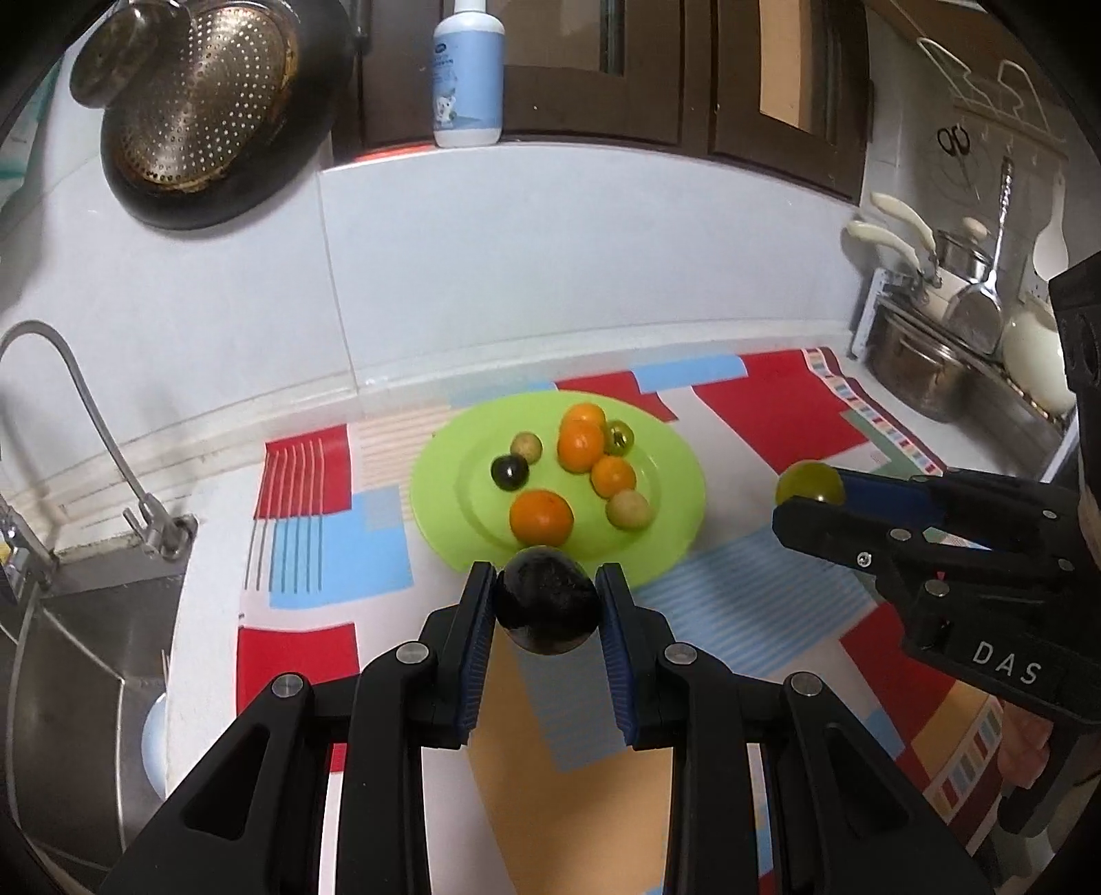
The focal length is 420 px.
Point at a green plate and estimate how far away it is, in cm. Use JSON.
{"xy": [460, 511], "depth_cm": 29.1}
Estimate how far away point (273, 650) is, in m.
0.20
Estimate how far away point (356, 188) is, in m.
0.25
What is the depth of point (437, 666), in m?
0.08
